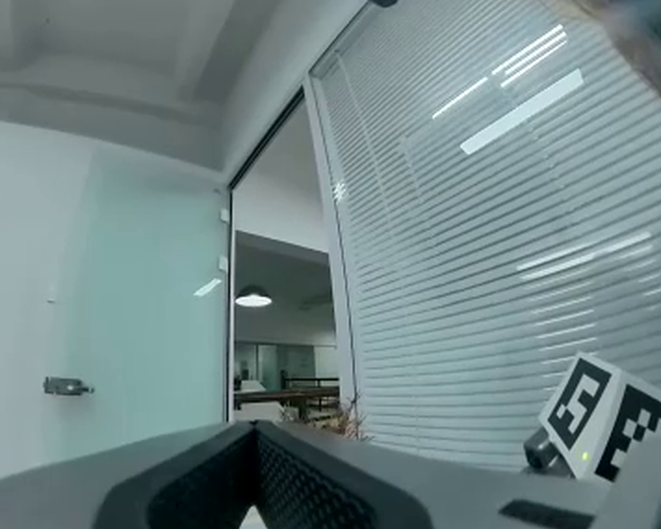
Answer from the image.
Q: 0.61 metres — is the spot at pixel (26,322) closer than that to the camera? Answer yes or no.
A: No
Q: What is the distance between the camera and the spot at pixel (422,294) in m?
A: 0.648 metres
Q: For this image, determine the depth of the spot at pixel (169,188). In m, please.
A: 1.482 metres
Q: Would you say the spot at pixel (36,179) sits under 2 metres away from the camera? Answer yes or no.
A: Yes
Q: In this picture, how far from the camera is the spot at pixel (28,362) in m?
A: 0.734 metres
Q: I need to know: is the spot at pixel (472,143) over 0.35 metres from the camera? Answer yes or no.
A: Yes
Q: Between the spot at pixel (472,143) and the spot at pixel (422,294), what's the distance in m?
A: 0.359 metres
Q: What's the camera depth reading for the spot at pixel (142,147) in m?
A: 1.575 metres
